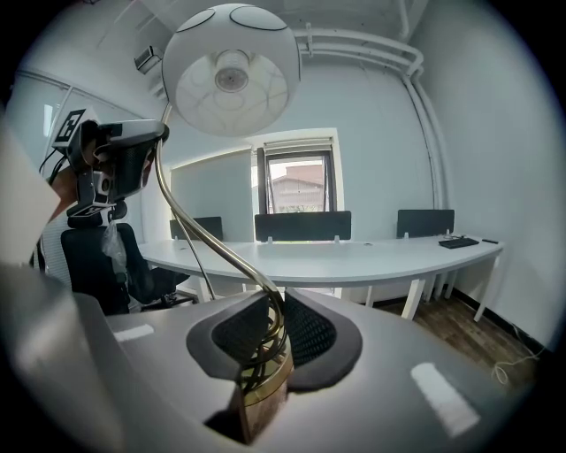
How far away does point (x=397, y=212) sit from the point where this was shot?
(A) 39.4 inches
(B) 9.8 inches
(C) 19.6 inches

(A)

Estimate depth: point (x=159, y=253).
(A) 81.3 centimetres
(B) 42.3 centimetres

(A)

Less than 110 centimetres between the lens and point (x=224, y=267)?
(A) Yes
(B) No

(A)

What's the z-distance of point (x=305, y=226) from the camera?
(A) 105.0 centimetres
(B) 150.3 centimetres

(A)

